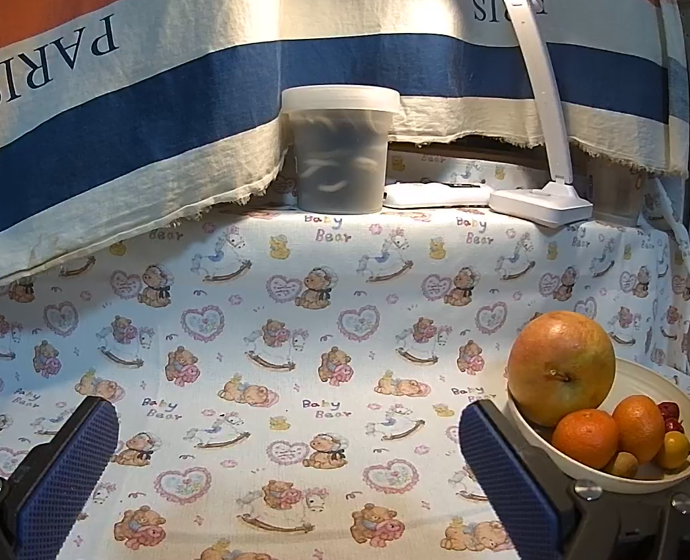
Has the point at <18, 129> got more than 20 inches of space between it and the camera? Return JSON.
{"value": false}
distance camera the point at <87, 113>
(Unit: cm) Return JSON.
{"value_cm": 23}
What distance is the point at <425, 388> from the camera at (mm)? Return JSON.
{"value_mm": 347}
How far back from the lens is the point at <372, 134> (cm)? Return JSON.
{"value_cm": 32}
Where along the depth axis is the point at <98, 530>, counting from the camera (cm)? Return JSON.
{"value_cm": 16}
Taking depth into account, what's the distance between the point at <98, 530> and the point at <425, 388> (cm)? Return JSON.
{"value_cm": 28}
